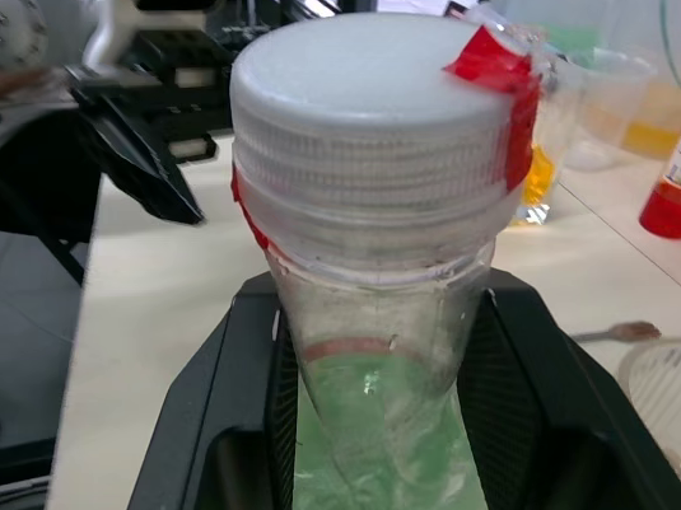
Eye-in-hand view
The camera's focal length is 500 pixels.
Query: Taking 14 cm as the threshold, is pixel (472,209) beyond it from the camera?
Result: No
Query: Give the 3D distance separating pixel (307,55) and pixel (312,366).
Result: ~4.5 cm
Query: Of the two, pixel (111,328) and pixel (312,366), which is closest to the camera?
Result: Pixel (312,366)
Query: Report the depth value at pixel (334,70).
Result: ~6.2 cm
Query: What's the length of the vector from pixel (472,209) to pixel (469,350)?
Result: ~2.9 cm
